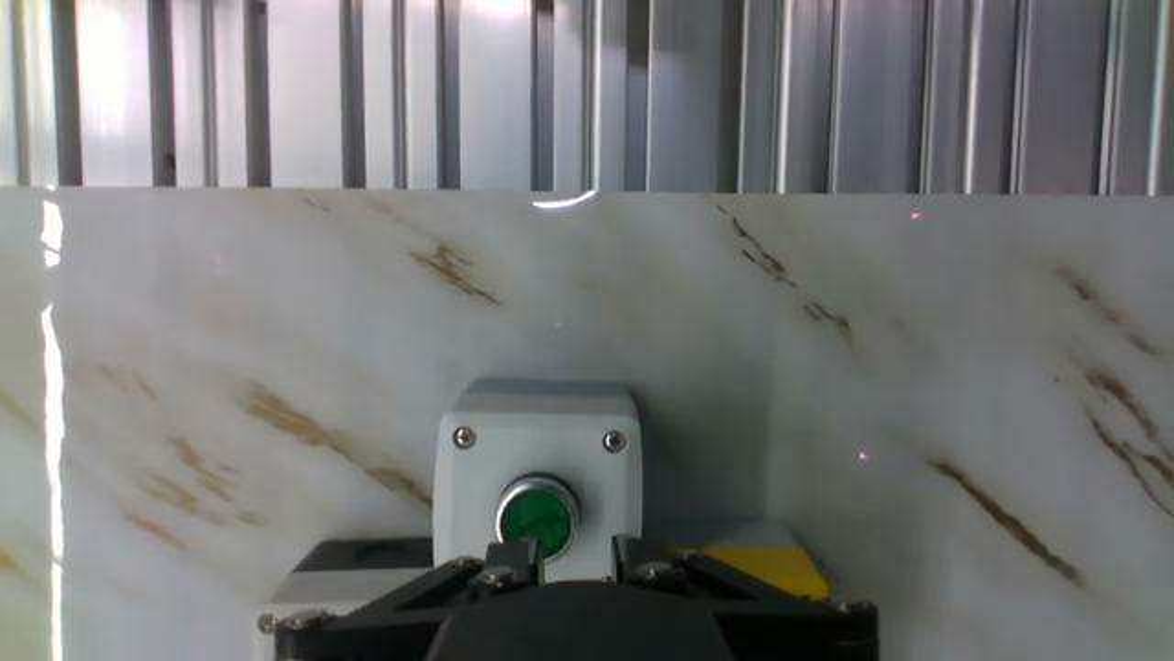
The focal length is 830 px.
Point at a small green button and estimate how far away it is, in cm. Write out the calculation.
Location: (536, 516)
Edge pixels: (506, 507), (569, 534)
Apparent span = sqrt((569 - 506)**2 + (534 - 507)**2) = 69 px
Actual span ~ 2.3 cm
Distance = focal length * actual span / apparent span = 830 * 2.3 / 69 = 27.7 cm
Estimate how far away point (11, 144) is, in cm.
34.8
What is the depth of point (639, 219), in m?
0.35
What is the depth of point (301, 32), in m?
0.35
